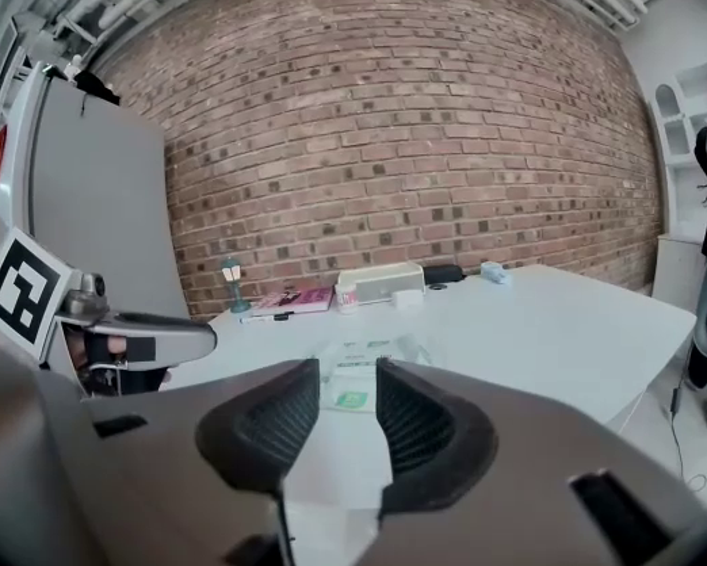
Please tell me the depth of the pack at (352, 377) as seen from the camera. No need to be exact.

25 cm

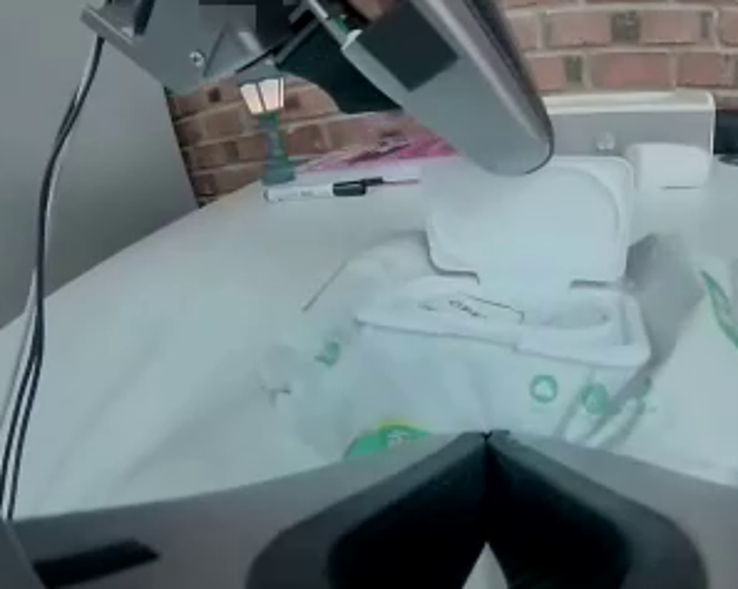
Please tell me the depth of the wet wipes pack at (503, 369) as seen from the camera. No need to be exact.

10 cm

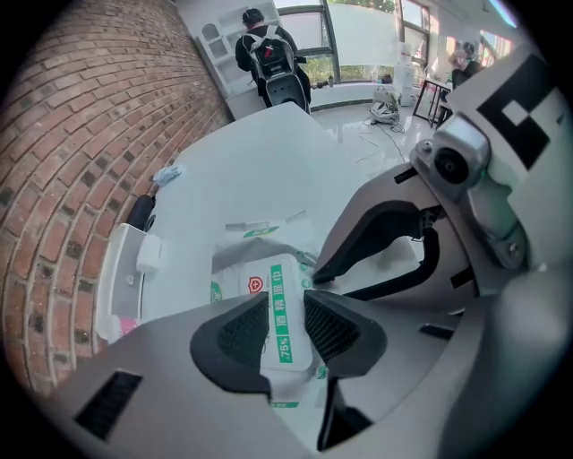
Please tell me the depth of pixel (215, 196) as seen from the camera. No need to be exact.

25 cm

